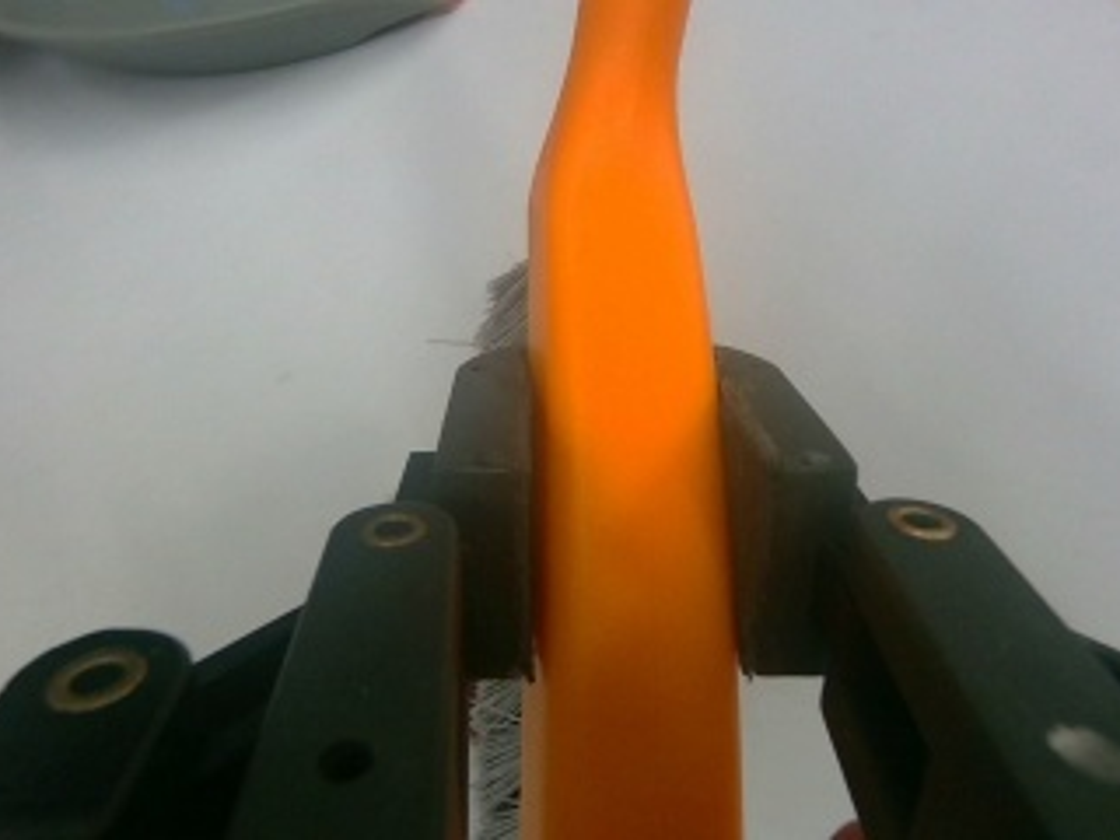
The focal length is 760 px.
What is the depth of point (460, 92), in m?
0.24
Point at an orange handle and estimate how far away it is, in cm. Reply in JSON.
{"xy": [631, 775], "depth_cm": 7.9}
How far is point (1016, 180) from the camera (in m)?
0.22
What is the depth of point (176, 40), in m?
0.23
